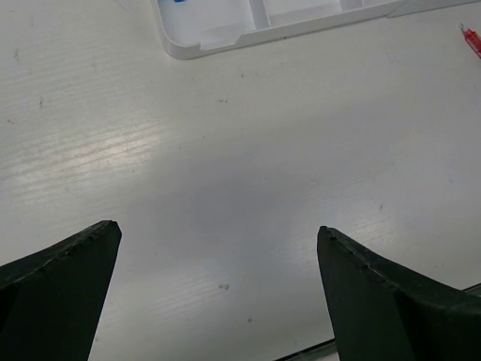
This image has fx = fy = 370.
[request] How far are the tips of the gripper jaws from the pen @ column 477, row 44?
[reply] I'd put it at 34.8 centimeters.
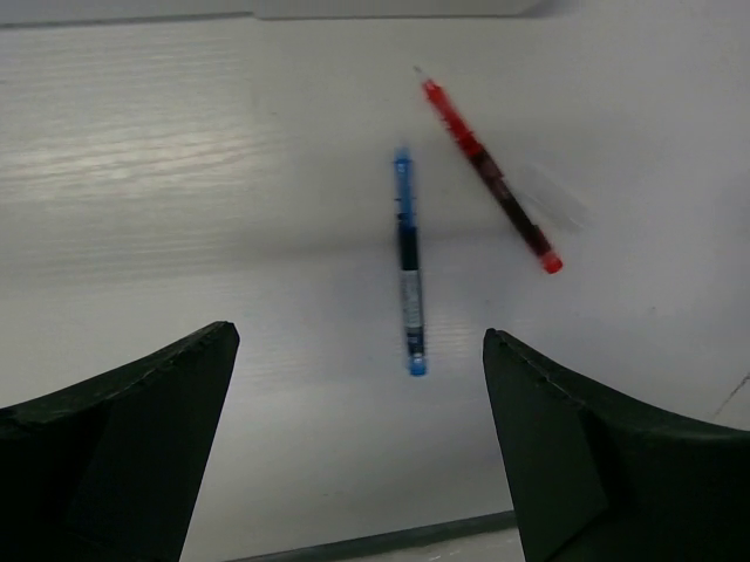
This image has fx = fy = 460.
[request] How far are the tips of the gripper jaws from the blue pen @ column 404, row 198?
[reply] I'd put it at 9.6 centimeters.
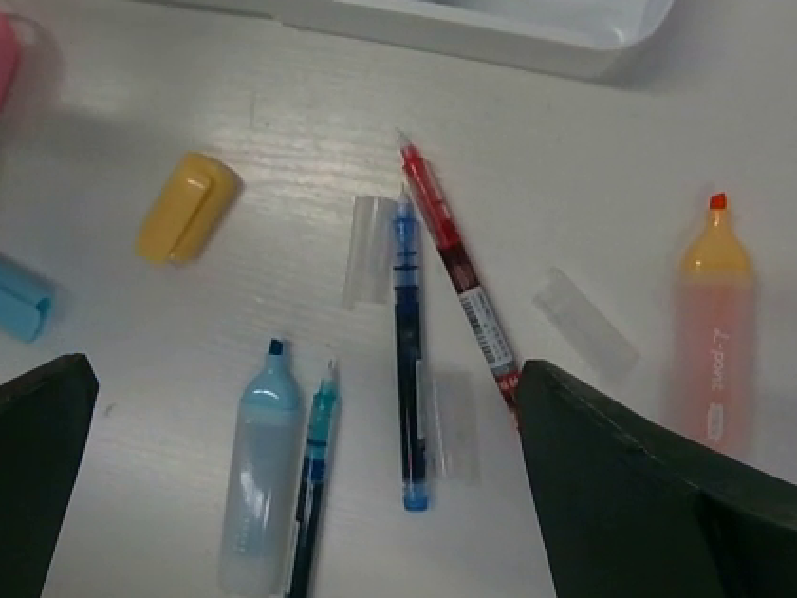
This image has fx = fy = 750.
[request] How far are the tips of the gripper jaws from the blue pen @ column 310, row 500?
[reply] I'd put it at 15.5 centimeters.
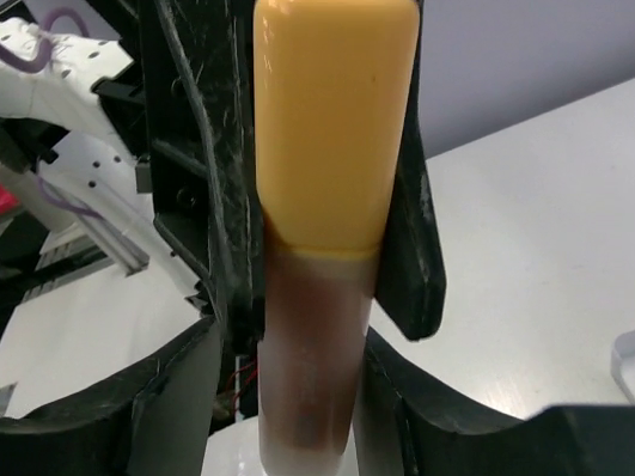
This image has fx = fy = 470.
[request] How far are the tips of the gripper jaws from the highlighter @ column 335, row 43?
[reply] I'd put it at 9.9 centimeters.
